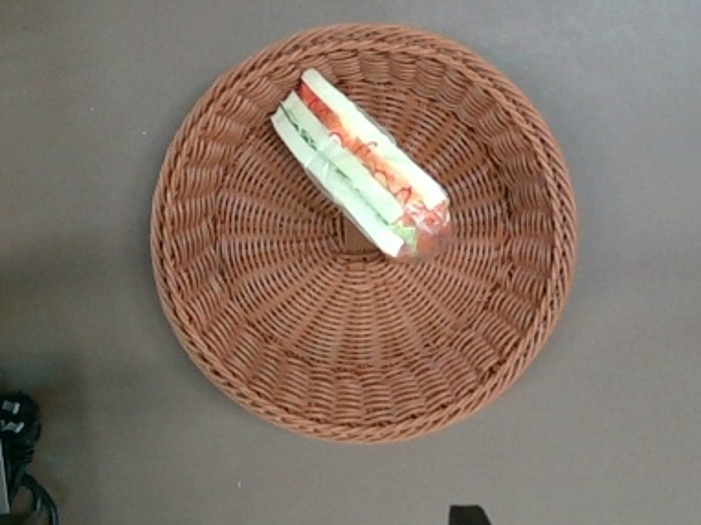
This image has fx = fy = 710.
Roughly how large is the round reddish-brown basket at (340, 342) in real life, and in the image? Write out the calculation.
Actual size ≈ 28.9 cm
Edges: (153, 234), (575, 234)
Size in the image = 575 − 153 = 422 px
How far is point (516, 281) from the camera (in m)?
0.521
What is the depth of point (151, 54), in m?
0.517
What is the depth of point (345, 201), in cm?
43.5
